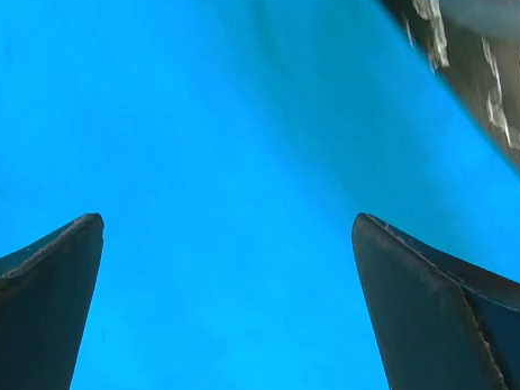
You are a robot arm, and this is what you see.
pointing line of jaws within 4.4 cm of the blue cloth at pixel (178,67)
no
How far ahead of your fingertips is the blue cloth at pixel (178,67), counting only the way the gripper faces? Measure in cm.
18.8 cm
